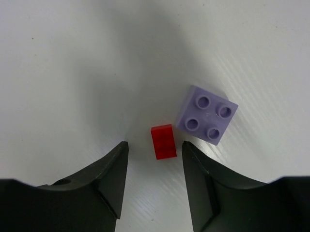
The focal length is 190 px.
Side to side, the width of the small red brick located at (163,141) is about 16 mm.
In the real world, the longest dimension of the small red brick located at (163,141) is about 25 mm.
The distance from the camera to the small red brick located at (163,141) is 142 mm.
